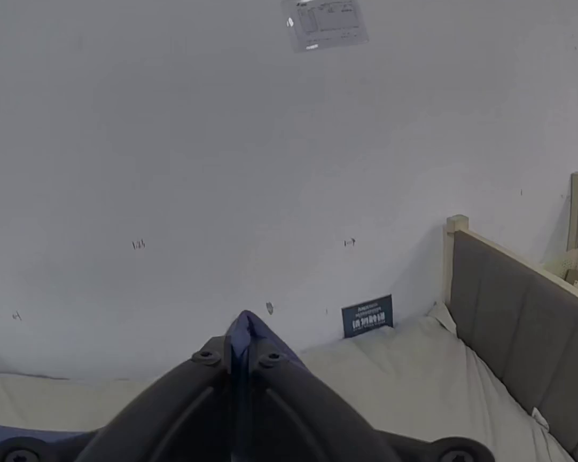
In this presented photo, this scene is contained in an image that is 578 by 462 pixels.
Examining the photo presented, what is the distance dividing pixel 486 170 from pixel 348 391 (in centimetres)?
81.6

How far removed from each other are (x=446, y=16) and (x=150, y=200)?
1.091 meters

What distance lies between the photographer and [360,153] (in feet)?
2.700

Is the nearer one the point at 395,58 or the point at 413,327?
the point at 395,58

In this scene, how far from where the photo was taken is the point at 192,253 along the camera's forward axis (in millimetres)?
835

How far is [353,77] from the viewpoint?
76.2 cm

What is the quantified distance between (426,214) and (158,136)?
2.698 ft

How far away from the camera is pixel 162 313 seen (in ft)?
2.867

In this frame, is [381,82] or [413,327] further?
[413,327]

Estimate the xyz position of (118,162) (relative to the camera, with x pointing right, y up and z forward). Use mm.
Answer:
(-469, 188, 734)

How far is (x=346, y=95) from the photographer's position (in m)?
0.773

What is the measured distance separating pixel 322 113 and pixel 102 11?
0.707 metres

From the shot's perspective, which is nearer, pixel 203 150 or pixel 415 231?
pixel 203 150

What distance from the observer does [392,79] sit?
0.776 m

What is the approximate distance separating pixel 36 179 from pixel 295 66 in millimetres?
852

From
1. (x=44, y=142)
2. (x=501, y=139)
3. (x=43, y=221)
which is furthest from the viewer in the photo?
(x=501, y=139)

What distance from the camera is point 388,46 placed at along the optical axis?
0.748m

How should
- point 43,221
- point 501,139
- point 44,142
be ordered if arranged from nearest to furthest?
1. point 44,142
2. point 43,221
3. point 501,139

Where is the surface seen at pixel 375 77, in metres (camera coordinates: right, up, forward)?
(0.257, 0.422, 0.769)

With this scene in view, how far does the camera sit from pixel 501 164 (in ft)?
2.955

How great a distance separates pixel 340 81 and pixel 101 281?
3.051 feet

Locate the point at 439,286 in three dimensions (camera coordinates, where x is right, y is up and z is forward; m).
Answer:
(0.527, -0.197, 0.981)

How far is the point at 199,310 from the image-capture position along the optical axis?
886 millimetres
